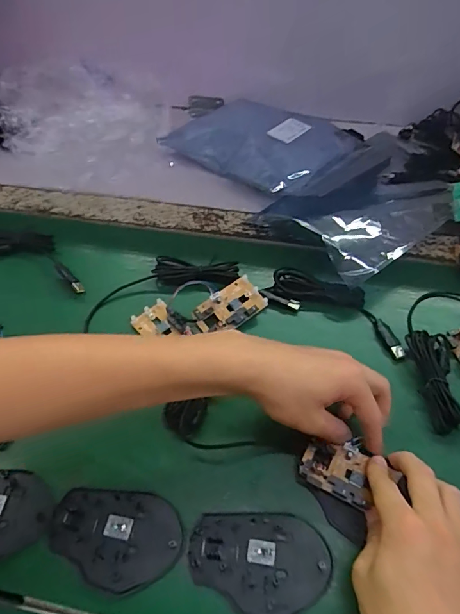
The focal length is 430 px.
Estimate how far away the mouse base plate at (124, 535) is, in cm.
34.8
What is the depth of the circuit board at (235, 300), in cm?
46.9
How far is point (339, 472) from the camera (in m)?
0.368
